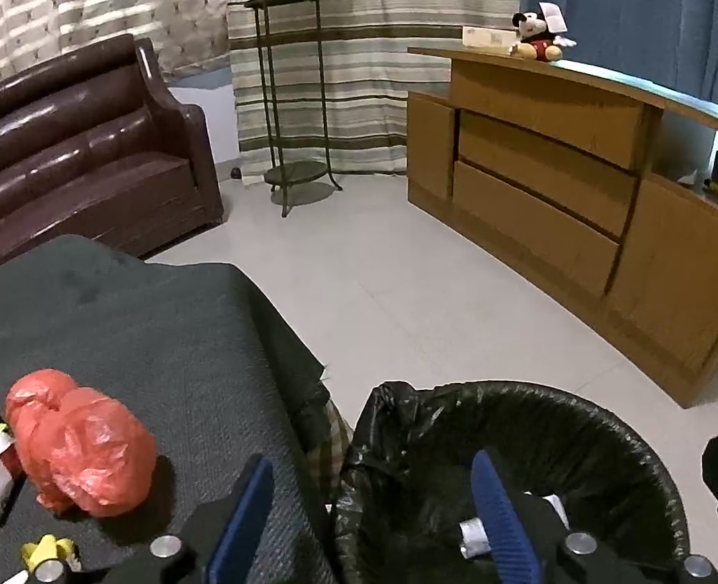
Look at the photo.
the point at (117, 106) depth from viewpoint: 161 cm.
nearer of the point at (239, 143) and the point at (703, 392): The point at (703, 392).
the point at (699, 368) to the point at (239, 143) straight line: 209 cm.
nearer to lens (the point at (699, 368) / the point at (714, 213)): The point at (714, 213).
